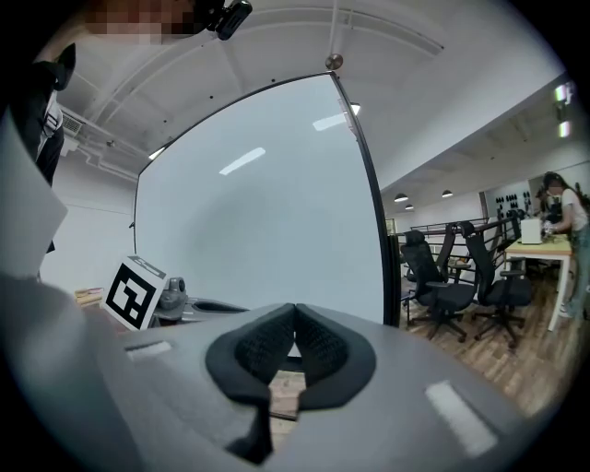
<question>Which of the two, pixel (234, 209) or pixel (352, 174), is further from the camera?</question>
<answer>pixel (234, 209)</answer>
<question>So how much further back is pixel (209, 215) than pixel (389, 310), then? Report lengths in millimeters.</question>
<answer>114 mm</answer>
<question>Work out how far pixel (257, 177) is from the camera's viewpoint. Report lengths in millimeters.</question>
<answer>346 mm</answer>
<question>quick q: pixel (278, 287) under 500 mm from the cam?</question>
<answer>yes</answer>
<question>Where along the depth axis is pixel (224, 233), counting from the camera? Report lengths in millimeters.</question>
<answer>370 mm</answer>
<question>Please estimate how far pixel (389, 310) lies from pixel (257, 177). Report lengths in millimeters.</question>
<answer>470 mm</answer>
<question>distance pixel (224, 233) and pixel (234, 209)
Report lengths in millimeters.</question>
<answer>75 mm</answer>
